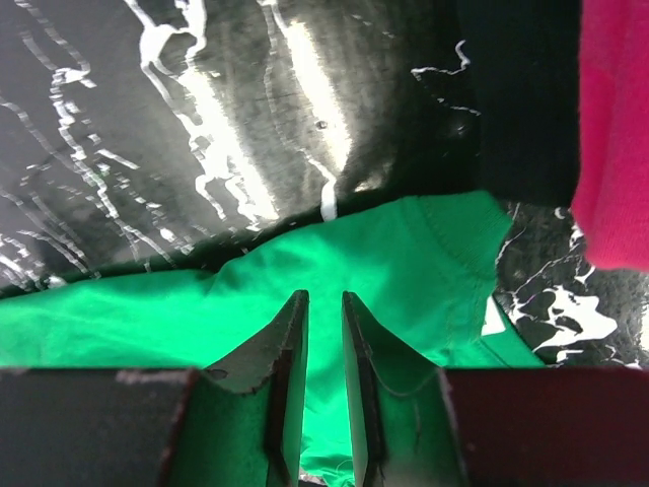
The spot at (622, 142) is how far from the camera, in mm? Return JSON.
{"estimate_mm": 74}
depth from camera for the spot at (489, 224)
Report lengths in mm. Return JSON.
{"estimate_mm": 130}
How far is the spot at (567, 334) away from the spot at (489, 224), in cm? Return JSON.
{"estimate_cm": 8.6}
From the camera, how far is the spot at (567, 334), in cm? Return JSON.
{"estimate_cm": 17.7}
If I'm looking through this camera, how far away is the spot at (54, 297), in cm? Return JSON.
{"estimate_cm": 27.3}
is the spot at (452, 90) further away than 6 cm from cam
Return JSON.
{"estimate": true}
